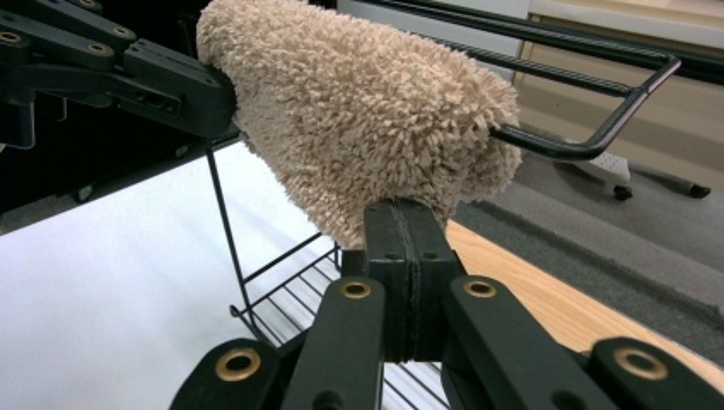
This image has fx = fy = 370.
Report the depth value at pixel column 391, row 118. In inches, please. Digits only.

4.8

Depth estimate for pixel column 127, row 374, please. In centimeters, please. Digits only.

30.3

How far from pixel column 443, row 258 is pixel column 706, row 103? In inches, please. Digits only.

51.1

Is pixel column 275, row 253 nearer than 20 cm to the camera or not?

No

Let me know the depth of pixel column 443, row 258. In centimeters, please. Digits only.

7.7

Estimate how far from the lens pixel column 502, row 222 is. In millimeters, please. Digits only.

1386

